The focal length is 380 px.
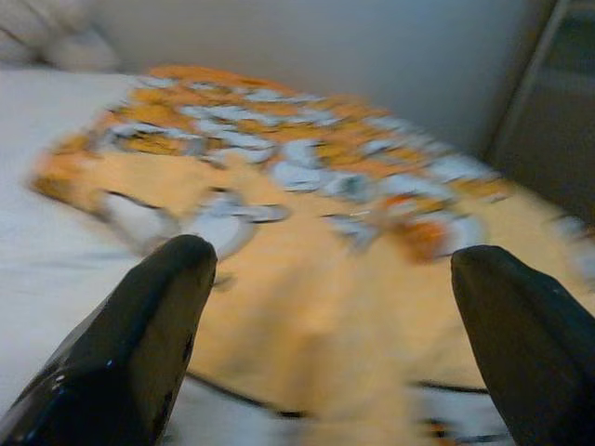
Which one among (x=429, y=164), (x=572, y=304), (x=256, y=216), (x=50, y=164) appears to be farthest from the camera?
(x=429, y=164)

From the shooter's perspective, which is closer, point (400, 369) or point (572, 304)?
point (572, 304)

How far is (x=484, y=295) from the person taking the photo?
0.09 meters

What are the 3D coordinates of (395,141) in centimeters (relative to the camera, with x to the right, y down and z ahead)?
(23.8, -20.5, 95.2)

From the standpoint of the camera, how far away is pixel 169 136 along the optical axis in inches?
28.39

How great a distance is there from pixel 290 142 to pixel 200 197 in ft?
1.28

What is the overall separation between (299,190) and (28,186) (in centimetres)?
37.7

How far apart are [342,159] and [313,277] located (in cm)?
47.3

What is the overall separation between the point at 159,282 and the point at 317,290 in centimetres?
26.6

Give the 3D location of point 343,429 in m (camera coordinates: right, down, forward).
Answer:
(0.033, 0.157, 0.289)

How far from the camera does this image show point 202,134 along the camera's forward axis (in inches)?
30.19

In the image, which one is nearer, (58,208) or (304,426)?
(304,426)

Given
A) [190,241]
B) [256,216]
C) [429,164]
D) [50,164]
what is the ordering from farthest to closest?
[429,164]
[50,164]
[256,216]
[190,241]

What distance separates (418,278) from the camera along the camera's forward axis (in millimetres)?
446

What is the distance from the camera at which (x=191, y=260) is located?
0.293 feet

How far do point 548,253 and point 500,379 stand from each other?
56.1cm

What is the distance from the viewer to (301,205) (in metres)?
0.45

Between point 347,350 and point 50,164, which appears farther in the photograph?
point 50,164

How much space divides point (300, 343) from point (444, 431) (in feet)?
0.53

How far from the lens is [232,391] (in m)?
0.31

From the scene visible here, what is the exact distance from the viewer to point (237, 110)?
0.98 metres

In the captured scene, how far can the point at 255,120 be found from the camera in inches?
36.68

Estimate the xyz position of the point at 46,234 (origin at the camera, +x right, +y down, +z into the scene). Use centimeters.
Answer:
(-28.3, 1.2, 42.5)
